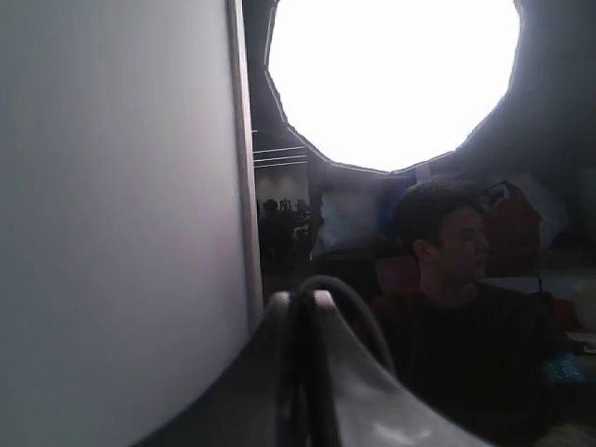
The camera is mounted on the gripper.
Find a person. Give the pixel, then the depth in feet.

<446, 279>, 4.1 feet

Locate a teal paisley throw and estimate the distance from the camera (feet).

Not in view

